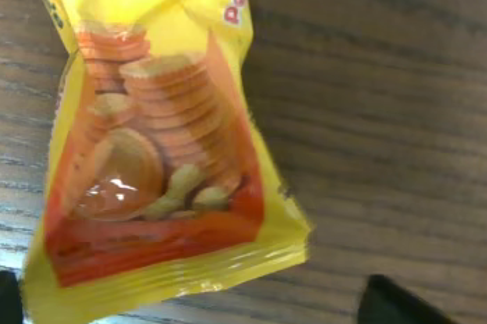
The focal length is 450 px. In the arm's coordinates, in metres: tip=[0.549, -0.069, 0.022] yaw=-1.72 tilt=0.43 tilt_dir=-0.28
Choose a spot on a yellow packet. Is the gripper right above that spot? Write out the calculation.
Yellow packet: at (173, 220)
Where the gripper would land: (183, 296)
Error right in the picture ≈ -0.003 m
Error up in the picture ≈ 0.018 m
Picture right, in the arm's axes = (cos(yaw), sin(yaw)) = (cos(-1.72), sin(-1.72)) = (-0.149, -0.989)
Picture up, in the arm's axes = (-sin(yaw), cos(yaw)) = (0.989, -0.149)
Move = error right × picture right + error up × picture up = -0.003 × (-0.149, -0.989) + 0.018 × (0.989, -0.149) = (0.018, 0.000) m
Goal = tip + move = (0.549, -0.069) + (0.018, 0.000) = (0.567, -0.069) m
Distance to move = √(0.018² + 0.000²) = 0.018 m
Lined up (within 0.02 m)? 0.018 < 0.02, so yes
